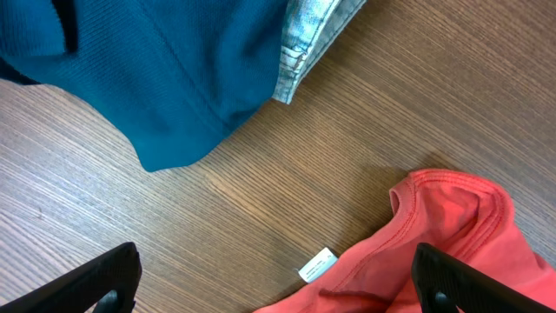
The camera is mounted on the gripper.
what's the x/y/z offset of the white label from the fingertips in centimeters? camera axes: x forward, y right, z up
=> 14.0, 4.0, -5.2
